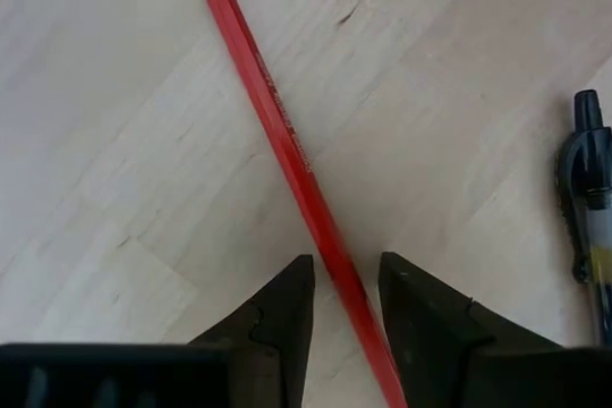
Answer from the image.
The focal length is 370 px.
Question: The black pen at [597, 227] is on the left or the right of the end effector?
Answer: right

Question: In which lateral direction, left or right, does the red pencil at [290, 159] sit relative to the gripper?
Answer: left

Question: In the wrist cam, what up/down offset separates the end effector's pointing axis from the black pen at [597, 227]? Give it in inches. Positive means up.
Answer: 0.7

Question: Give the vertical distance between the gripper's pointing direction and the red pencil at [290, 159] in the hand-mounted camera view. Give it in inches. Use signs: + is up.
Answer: 1.4

